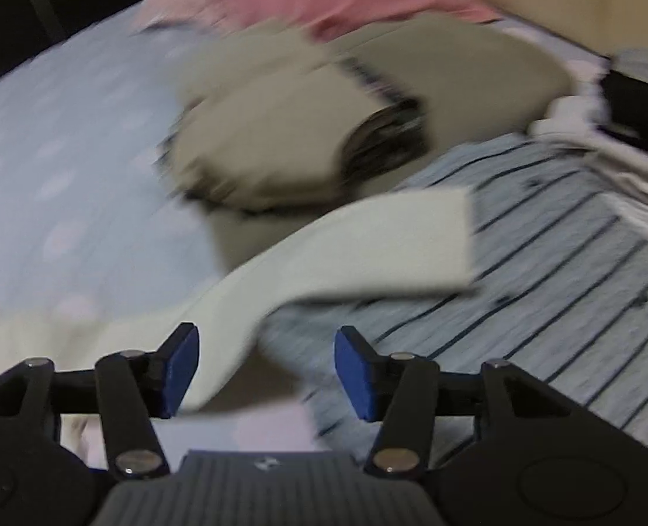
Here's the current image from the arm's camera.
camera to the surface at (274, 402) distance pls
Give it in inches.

Approximately 14.6 in.

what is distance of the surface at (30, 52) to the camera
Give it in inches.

Looks like 72.1 in.

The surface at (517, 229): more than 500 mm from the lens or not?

no

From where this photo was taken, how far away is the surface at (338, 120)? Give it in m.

Looks like 0.432 m.

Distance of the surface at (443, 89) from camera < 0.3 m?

no

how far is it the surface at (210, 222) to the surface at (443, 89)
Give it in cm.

Best guess: 33.5 cm.

